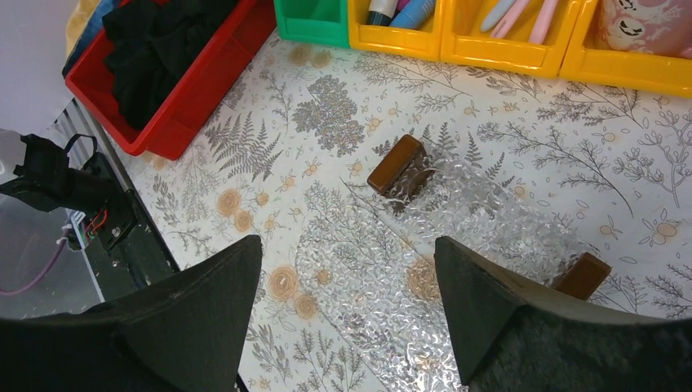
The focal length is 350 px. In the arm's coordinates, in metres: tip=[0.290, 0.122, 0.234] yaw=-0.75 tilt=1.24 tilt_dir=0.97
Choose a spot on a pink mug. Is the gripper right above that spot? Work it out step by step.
Pink mug: at (645, 26)
Where the gripper would land: (439, 289)
Gap right in the picture ≈ 0.188 m
Gap up in the picture ≈ 0.186 m
Picture right, in the arm's axes = (cos(yaw), sin(yaw)) = (cos(-0.75), sin(-0.75)) = (0.732, -0.682)
Picture up, in the arm's axes = (-sin(yaw), cos(yaw)) = (0.682, 0.732)
Move = gap right × picture right + gap up × picture up = 0.188 × (0.732, -0.682) + 0.186 × (0.682, 0.732) = (0.264, 0.008) m
Target = tip + move = (0.290, 0.122) + (0.264, 0.008) = (0.554, 0.130) m
Length of the move = √(0.264² + 0.008²) = 0.264 m
Lined up (within 0.02 m)? 0.264 ≥ 0.02, so no
